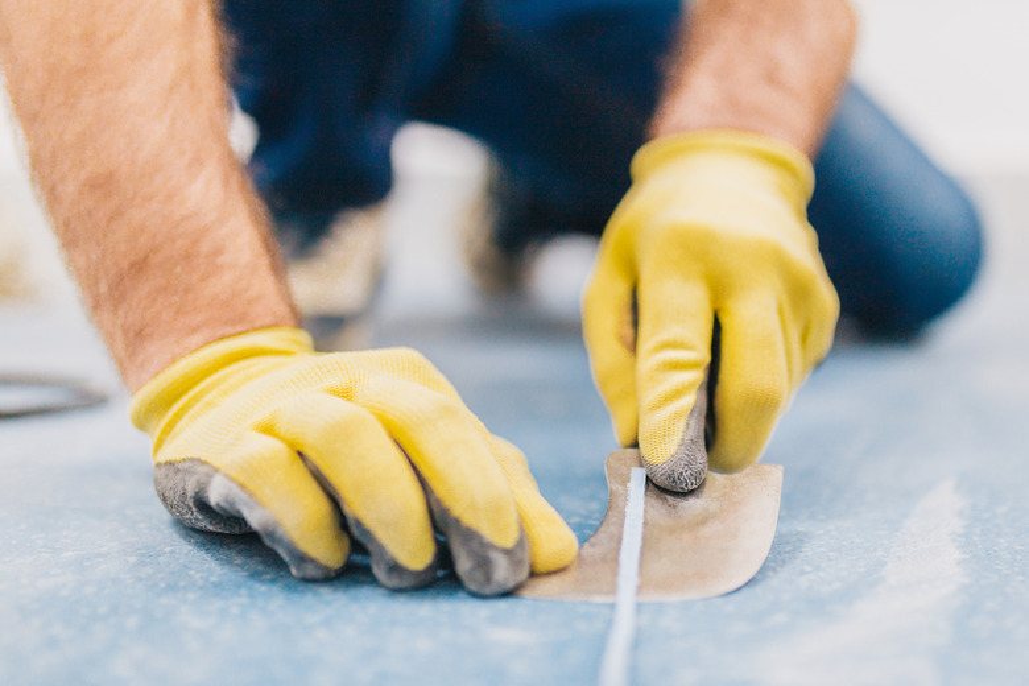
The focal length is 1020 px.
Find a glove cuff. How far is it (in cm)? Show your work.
Location: (734, 147)
Endpoints: (640, 148), (813, 168)
Size in pixels = √((813 − 640)² + (168 − 148)²) = 174 px
Physical size ≈ 8.8 cm
Depth = focal length × physical size / size in pixels = 1020 × 8.8 / 174 = 51.6 cm
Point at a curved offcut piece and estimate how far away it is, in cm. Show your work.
Location: (677, 537)
Endpoints: (516, 592), (777, 505)
Size in pixels = √((777 − 516)² + (592 − 505)²) = 275 px
Physical size ≈ 9.5 cm
Depth = focal length × physical size / size in pixels = 1020 × 9.5 / 275 = 35.2 cm
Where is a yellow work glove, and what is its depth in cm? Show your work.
Location: (346, 462)
Endpoints: (136, 395), (575, 541)
Size in pixels = √((575 − 136)² + (541 − 395)²) = 463 px
Physical size ≈ 15.2 cm
Depth = focal length × physical size / size in pixels = 1020 × 15.2 / 463 = 33.5 cm
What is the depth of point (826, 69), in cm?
59.1
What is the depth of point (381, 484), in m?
0.323
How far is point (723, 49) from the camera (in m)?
0.585
